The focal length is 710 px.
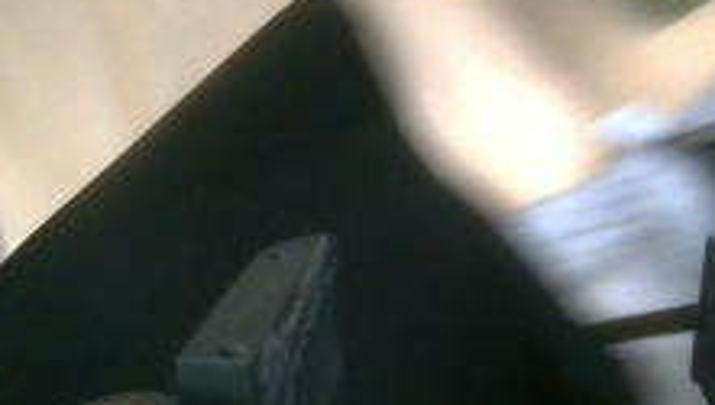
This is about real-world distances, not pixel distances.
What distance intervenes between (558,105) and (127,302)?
135mm

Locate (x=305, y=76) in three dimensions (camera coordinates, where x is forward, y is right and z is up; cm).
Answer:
(22.8, -1.5, 4.0)

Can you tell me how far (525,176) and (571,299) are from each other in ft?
0.129

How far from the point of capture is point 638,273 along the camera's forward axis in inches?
6.75

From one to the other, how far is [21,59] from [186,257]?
101 millimetres

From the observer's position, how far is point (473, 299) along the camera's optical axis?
0.179 metres

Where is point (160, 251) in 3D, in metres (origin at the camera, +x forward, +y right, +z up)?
(0.204, -0.054, -0.014)

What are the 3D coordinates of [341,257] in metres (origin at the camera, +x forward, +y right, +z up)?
(0.193, -0.004, -0.015)

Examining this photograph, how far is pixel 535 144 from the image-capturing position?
7.94 inches

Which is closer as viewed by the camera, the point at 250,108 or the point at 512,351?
the point at 512,351

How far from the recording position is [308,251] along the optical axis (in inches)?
3.86

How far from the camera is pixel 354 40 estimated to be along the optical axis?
233mm

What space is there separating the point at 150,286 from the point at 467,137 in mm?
98

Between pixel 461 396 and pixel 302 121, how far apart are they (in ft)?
0.320

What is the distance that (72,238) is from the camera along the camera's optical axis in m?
0.211

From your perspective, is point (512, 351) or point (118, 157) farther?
point (118, 157)

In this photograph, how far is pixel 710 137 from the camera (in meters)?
0.187

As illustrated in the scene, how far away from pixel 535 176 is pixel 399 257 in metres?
0.045

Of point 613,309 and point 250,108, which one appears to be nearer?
point 613,309

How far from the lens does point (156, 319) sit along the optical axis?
194mm

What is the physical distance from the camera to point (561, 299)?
0.569 ft
